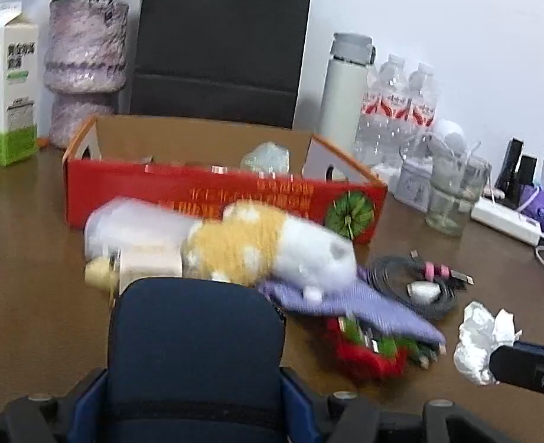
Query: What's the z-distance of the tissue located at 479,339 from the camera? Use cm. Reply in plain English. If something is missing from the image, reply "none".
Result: Approximately 21.0 centimetres.
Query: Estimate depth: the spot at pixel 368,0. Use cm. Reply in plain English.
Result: Roughly 73.7 centimetres.
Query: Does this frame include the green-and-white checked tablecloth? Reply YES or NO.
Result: NO
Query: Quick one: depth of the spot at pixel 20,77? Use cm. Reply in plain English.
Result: About 50.8 centimetres from the camera.
